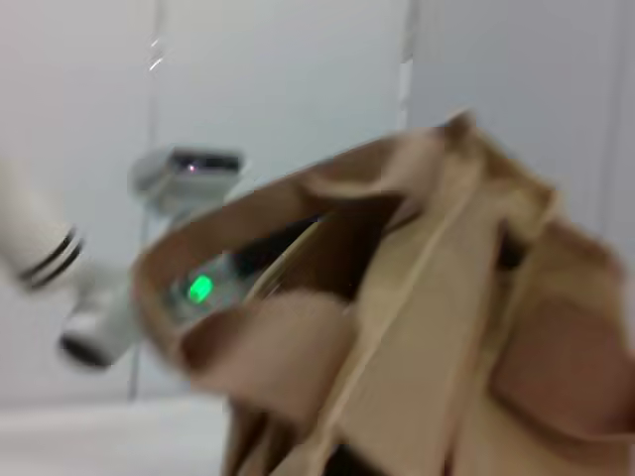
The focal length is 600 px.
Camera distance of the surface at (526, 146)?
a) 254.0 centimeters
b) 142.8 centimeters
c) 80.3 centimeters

c

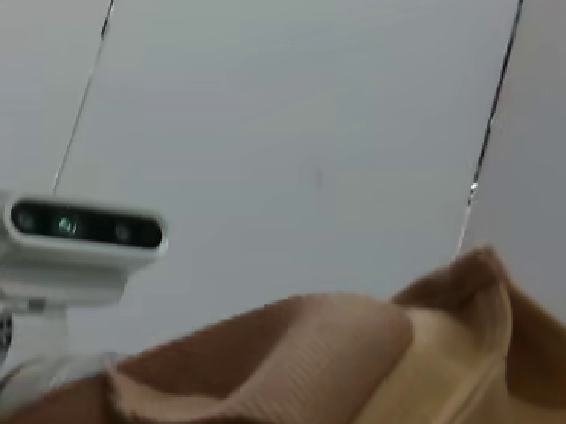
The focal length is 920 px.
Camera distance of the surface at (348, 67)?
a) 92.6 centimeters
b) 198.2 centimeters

a

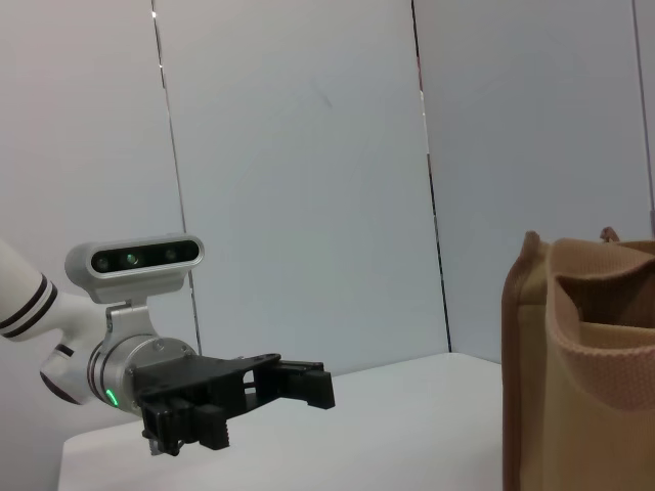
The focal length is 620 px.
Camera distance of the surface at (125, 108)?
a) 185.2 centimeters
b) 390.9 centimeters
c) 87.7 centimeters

c

